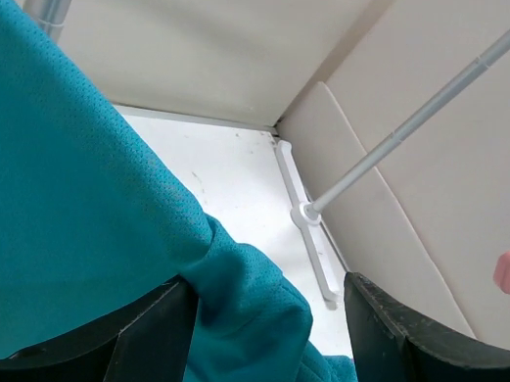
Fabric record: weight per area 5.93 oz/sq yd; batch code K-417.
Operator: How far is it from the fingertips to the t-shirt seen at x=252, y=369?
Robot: 3.5 centimeters.
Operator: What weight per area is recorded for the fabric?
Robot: The fabric's recorded weight per area is 5.93 oz/sq yd.
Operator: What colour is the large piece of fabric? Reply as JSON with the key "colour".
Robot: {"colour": "teal"}
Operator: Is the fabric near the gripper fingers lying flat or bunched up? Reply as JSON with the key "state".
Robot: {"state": "bunched up"}
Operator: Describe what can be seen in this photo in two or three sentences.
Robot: A piece of teal fabric runs from the upper left down to the bottom, where it is between two black gripper fingers. Behind it are pale surfaces and a light grey rod joined to a white bar. A small pink shape shows at the right edge.
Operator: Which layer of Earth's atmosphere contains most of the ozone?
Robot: The stratosphere
